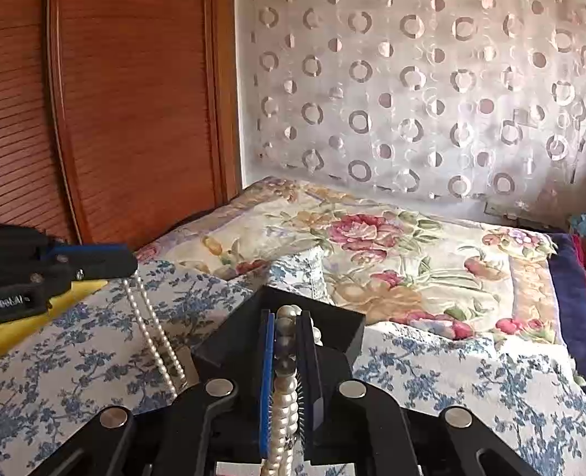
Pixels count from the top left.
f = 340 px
### How far into the scene is the spot at <317, 146>, counting from the camera?
From where the picture was taken, the spot at <317, 146> is about 2219 millimeters away.

### Could you check which is nearer to the camera, the spot at <197, 353> or the spot at <377, 257>?
When the spot at <197, 353> and the spot at <377, 257> are compared by distance to the camera, the closer is the spot at <197, 353>.

### How much deeper does the spot at <288, 116> sit in the image than the spot at <20, 173>?
The additional distance from the camera to the spot at <288, 116>, beyond the spot at <20, 173>, is 1517 millimeters.

### For this image, determine the depth of the spot at <116, 55>.
Measured from the camera, the spot at <116, 55> is 853 millimeters away.

